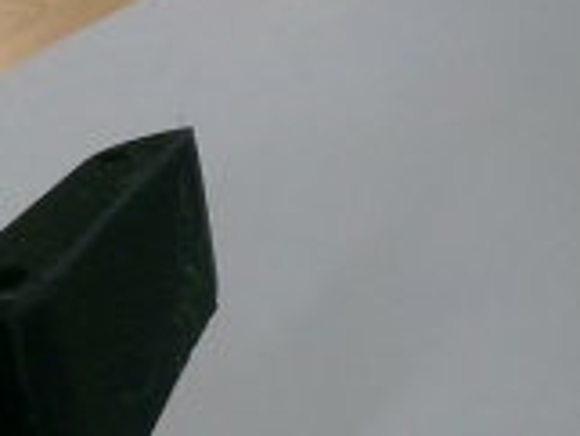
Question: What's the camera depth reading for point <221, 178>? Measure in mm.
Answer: 344 millimeters

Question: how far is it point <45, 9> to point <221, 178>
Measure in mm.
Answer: 177 millimeters

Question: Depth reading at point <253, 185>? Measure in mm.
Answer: 339 millimeters

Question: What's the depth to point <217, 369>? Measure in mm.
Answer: 287 millimeters

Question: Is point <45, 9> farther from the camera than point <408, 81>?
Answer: yes

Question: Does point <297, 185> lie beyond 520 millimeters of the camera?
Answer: no

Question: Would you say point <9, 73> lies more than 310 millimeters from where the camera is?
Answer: yes

